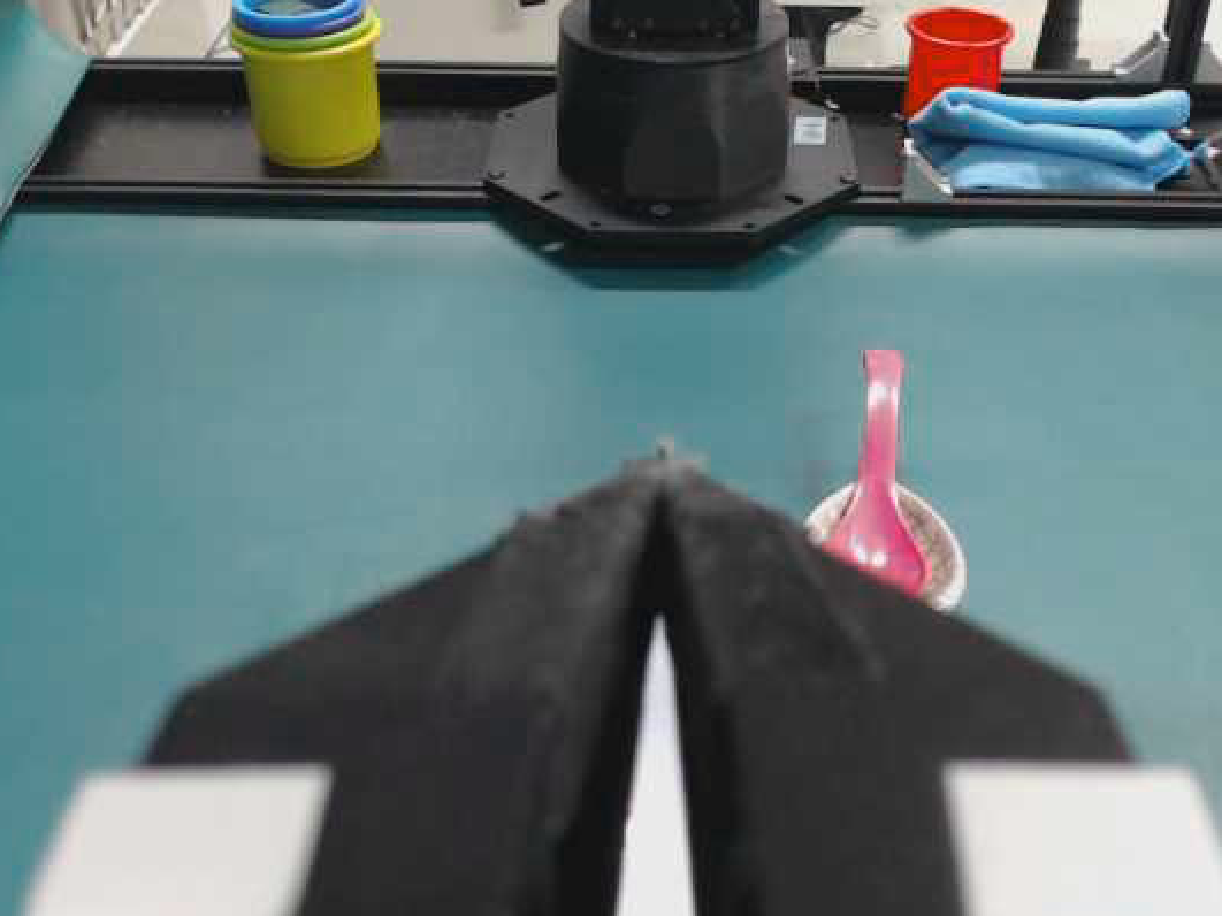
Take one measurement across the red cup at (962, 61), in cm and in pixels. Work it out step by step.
Real size ≈ 5.6 cm
Edges: (910, 59), (1002, 64)
Size in the image = √((1002 − 910)² + (64 − 59)²) = 92 px
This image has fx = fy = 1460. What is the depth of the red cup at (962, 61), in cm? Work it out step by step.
Distance = focal length × real size / size in the image = 1460 × 5.6 / 92 = 88.9 cm
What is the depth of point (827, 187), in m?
0.819
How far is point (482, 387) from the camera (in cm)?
68.7
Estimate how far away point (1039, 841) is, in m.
0.061
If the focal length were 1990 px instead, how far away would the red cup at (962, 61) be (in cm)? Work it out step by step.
Distance = focal length × real size / size in the image = 1990 × 5.6 / 92 = 121.1 cm
